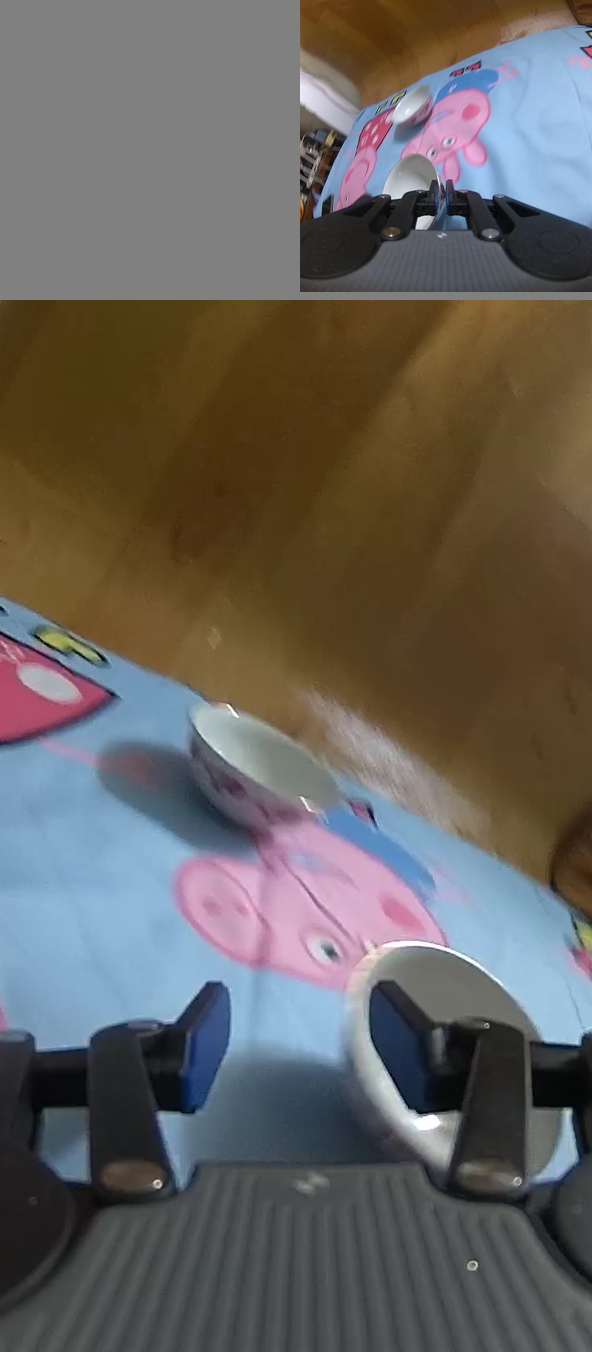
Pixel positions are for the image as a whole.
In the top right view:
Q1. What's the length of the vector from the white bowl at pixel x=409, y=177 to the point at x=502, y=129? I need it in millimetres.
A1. approx 126 millimetres

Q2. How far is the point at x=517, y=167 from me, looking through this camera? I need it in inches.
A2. Maybe 6.5 inches.

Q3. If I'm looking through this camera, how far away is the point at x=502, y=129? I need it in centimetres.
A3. Around 20.0 centimetres.

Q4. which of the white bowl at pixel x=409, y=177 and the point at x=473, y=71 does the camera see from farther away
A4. That's the point at x=473, y=71.

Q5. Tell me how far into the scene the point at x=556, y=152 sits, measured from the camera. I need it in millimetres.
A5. About 144 millimetres from the camera.

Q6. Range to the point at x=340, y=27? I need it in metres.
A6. About 0.353 metres.

